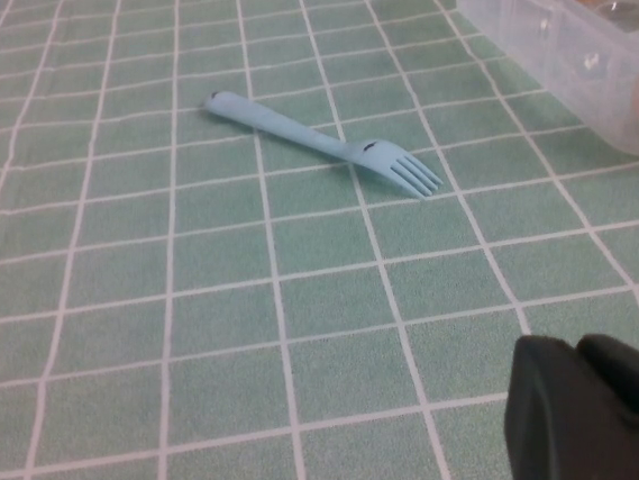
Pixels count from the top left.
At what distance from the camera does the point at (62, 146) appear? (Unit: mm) Estimated at 387mm.
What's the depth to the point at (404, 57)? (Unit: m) I'd say 0.448m.
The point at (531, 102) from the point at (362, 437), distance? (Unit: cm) I get 24.3cm.
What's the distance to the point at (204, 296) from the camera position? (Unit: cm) Somewhere near 29.1cm.
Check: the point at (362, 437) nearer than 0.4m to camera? yes
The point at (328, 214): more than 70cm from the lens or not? no
